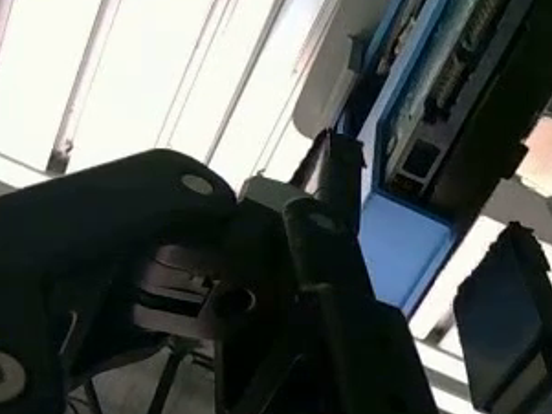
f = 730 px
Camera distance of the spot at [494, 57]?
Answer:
approximately 141 mm
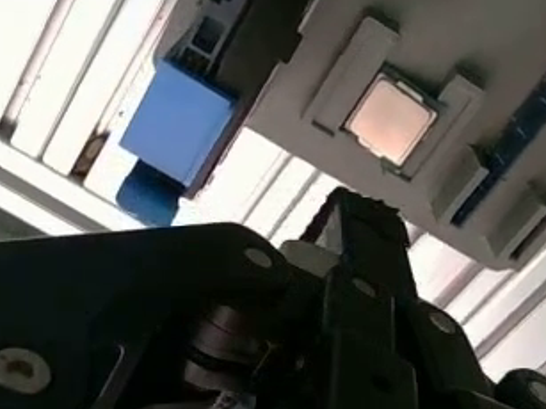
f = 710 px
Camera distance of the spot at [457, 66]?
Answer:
approximately 319 mm
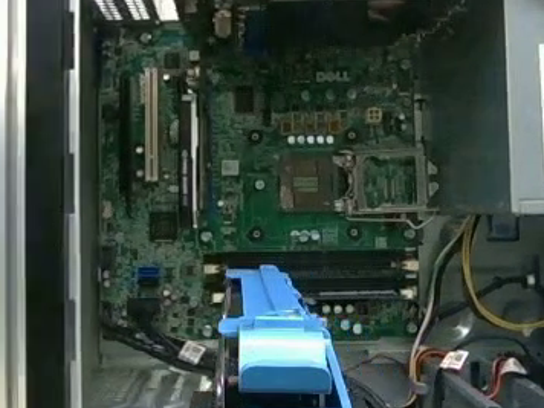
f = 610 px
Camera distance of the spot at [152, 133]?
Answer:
approximately 450 mm
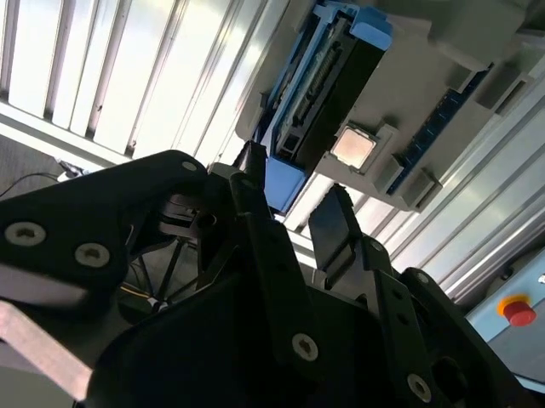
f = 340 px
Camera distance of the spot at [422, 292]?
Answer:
approximately 109 mm
